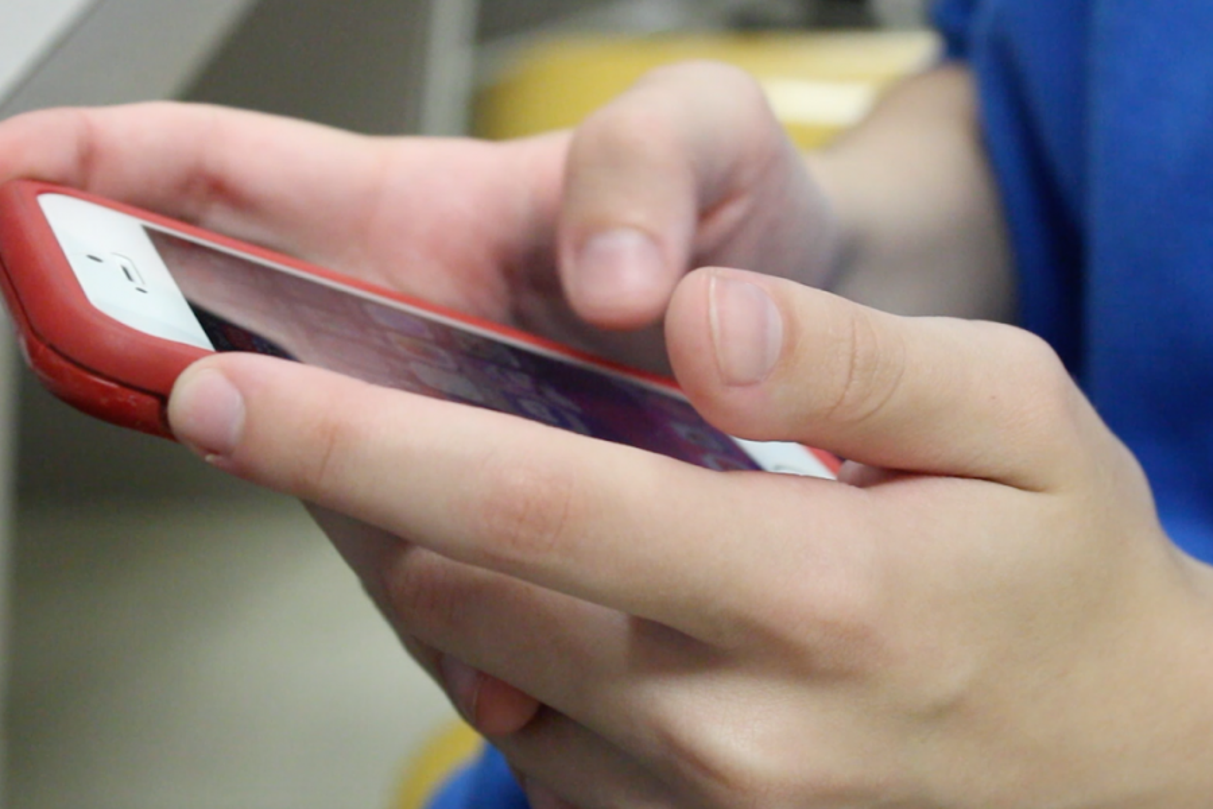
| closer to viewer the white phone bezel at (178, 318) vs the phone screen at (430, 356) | the white phone bezel |
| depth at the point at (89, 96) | 222mm |
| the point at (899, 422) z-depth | 176mm |
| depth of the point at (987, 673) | 182mm |
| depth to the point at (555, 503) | 160mm |
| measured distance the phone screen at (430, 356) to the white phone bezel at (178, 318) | 44mm |
